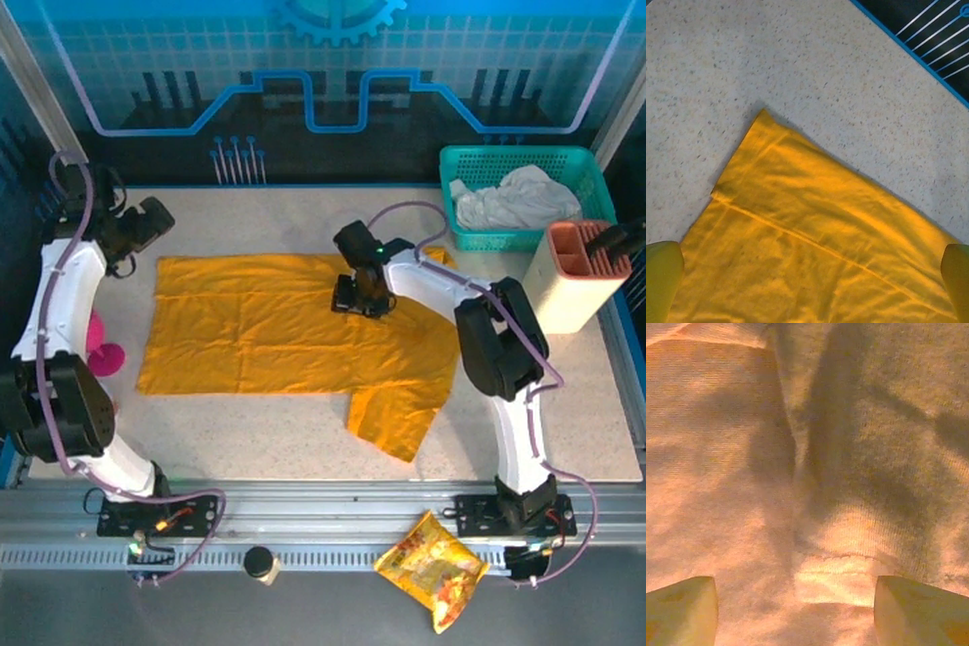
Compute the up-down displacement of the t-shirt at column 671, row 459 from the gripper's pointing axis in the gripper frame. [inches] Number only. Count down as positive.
-0.6
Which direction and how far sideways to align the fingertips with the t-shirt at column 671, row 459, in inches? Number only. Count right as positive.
-1.6
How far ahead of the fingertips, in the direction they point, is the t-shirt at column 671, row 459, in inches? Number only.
1.7
